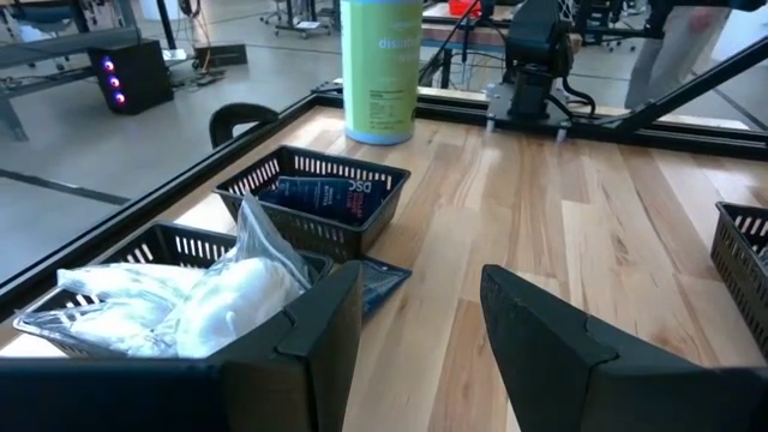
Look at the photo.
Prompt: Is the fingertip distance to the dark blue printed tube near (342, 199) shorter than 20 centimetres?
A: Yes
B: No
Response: B

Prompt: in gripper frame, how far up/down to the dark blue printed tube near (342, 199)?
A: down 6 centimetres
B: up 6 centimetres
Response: A

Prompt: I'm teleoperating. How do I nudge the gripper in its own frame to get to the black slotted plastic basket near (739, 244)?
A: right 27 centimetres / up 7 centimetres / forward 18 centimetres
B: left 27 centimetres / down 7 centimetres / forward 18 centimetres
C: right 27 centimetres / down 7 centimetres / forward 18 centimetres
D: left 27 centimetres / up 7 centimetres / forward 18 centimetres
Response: C

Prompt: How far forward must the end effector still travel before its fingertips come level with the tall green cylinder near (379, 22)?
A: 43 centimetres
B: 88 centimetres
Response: A

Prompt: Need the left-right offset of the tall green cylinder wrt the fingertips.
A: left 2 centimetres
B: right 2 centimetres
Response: A

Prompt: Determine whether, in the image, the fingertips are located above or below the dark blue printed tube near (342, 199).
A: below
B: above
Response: A

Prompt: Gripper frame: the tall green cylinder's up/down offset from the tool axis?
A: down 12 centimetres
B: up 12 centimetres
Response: B

